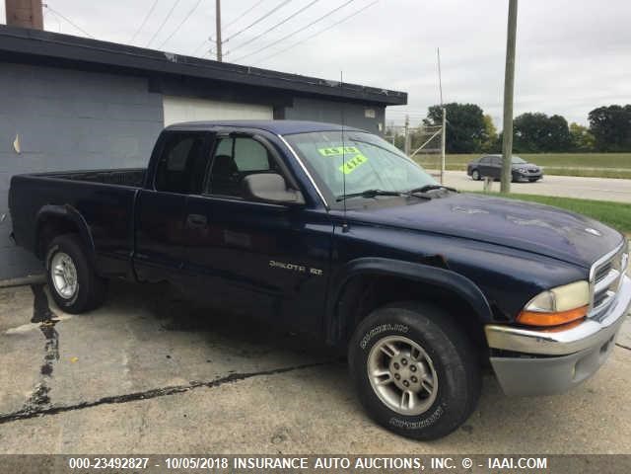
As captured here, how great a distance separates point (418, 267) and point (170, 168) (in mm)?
2441

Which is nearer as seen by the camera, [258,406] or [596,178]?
[258,406]

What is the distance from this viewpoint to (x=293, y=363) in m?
4.12

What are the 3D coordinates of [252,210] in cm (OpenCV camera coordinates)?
(-44, -18, 366)

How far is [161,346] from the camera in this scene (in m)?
4.44

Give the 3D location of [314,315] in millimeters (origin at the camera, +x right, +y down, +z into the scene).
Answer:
(-10, 518, 3420)

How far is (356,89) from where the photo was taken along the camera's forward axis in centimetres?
1012

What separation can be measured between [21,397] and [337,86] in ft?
25.0

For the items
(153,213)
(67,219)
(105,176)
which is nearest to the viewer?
(153,213)

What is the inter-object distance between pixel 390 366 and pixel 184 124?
2699 millimetres

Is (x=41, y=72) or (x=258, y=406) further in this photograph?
(x=41, y=72)

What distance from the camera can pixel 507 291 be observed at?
2611mm

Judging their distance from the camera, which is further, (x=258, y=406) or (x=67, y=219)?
(x=67, y=219)

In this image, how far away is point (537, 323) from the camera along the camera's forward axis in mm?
2588

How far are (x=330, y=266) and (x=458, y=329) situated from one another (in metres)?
0.86

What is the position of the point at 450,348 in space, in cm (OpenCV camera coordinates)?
(73, 60, 281)

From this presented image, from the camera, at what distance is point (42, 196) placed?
5242 millimetres

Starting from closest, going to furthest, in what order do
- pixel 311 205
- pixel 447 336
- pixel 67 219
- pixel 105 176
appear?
1. pixel 447 336
2. pixel 311 205
3. pixel 67 219
4. pixel 105 176

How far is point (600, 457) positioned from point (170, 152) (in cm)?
375

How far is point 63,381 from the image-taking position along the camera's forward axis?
3756 millimetres

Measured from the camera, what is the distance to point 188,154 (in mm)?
4273

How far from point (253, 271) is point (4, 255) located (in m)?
4.41

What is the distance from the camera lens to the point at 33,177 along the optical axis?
17.7 ft
